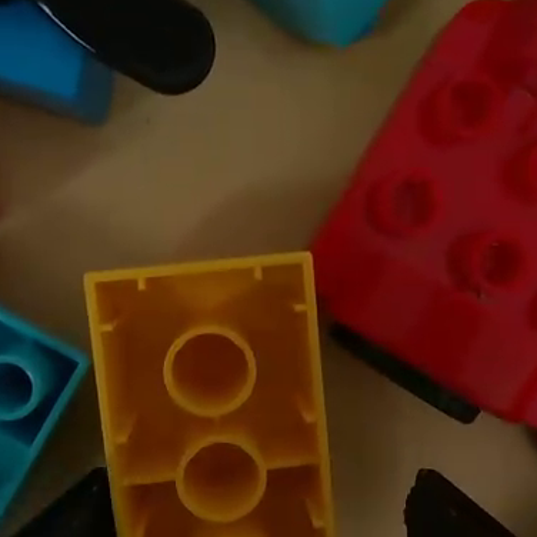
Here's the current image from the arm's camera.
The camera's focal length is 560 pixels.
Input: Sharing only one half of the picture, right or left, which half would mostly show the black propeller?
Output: Left.
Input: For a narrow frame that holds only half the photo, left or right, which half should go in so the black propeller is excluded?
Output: Right.
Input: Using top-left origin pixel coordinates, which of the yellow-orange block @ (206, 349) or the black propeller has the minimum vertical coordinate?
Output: The black propeller.
